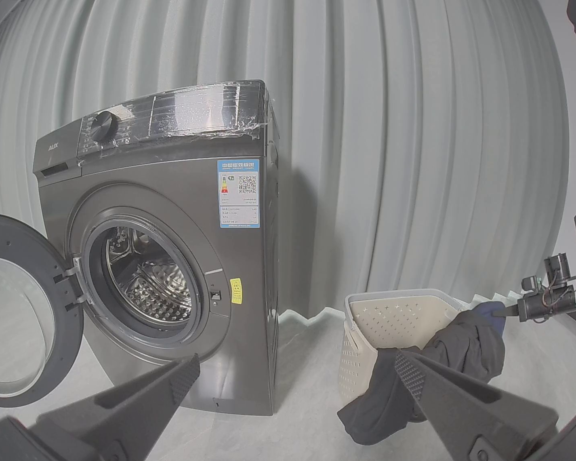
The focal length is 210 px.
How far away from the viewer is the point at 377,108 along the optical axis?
76.8cm

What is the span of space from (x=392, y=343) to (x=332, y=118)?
3.003ft

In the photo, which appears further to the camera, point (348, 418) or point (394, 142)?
point (394, 142)

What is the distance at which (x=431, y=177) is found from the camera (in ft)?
2.868

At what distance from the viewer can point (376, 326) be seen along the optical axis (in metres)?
0.636

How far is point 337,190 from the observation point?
934mm

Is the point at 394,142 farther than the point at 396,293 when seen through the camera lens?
Yes

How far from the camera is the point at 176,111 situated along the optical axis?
0.971 ft

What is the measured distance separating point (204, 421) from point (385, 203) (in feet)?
3.679

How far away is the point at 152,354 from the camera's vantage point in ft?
1.440

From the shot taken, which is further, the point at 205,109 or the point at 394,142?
the point at 394,142

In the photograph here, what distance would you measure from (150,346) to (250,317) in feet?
1.011

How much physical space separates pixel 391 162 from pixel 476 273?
2.935 ft

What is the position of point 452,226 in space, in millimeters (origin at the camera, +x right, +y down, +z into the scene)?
(872, -41, 934)

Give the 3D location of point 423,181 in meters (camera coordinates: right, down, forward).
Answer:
(0.651, -0.251, 0.900)

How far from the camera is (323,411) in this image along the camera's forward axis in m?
0.527

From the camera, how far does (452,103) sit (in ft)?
2.435

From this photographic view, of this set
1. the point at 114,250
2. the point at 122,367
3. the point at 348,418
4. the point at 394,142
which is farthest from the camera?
the point at 394,142

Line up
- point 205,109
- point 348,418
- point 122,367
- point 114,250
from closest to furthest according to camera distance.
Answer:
point 205,109
point 348,418
point 122,367
point 114,250

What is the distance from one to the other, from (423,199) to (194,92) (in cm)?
102.3

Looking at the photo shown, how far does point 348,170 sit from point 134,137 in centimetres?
80.6

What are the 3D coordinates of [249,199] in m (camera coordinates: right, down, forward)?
(-0.063, -0.051, 0.336)

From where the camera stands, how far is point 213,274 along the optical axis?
1.244 ft
